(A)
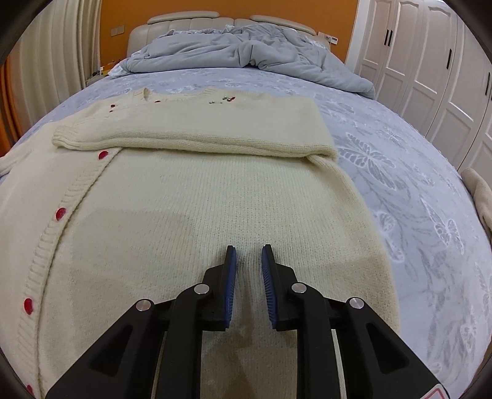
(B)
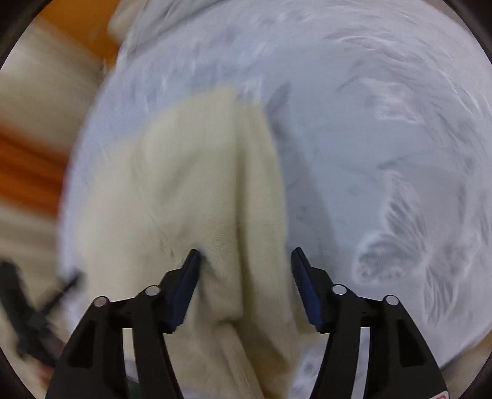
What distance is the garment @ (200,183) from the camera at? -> roughly 13.1 cm
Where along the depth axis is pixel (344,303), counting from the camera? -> roughly 6.4 cm
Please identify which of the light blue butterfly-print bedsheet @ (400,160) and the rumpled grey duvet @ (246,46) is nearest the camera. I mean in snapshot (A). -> the light blue butterfly-print bedsheet
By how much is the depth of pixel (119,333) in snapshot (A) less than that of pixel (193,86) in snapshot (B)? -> 24.0 cm
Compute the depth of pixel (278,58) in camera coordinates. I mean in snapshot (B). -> roughly 22.0 cm
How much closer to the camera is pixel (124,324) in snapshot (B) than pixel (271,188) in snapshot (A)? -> 9.1 cm
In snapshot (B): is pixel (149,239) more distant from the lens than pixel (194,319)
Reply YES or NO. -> YES
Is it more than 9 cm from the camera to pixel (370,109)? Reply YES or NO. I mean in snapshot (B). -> YES
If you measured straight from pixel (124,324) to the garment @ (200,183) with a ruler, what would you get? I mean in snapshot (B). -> roughly 10.1 cm
